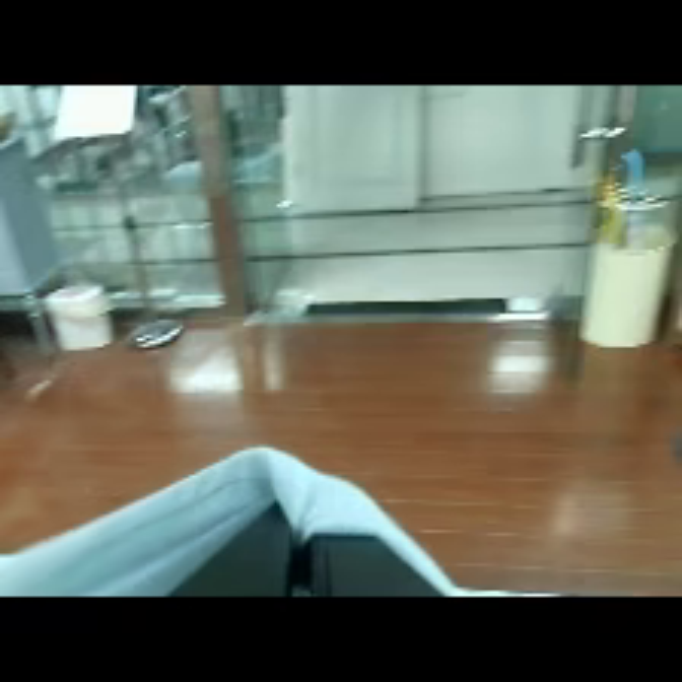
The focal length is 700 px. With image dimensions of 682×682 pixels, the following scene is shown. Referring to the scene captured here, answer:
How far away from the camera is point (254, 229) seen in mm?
1272

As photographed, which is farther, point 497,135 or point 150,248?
point 150,248

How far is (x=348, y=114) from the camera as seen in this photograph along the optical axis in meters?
1.12

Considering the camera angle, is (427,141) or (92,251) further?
(92,251)

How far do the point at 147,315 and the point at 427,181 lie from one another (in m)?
0.59

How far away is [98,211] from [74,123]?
0.615 feet

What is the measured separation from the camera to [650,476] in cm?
80.7

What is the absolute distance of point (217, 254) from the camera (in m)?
1.28

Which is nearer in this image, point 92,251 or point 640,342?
point 640,342

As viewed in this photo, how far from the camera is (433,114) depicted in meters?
1.09

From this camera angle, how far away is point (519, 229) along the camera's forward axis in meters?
1.16

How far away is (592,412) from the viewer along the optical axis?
36.28 inches

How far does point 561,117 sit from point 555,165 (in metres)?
0.07

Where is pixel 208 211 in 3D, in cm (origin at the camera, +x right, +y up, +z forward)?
(-15.6, 30.0, 123.9)

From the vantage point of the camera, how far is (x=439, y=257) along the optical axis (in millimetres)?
1220

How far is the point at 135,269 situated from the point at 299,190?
0.36 metres

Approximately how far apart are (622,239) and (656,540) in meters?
0.46

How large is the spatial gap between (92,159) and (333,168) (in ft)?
1.38

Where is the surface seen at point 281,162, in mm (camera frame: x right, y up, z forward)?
(-26, 373, 1196)

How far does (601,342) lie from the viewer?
1071 mm

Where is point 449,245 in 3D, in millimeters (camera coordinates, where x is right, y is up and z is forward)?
(263, 234, 1206)
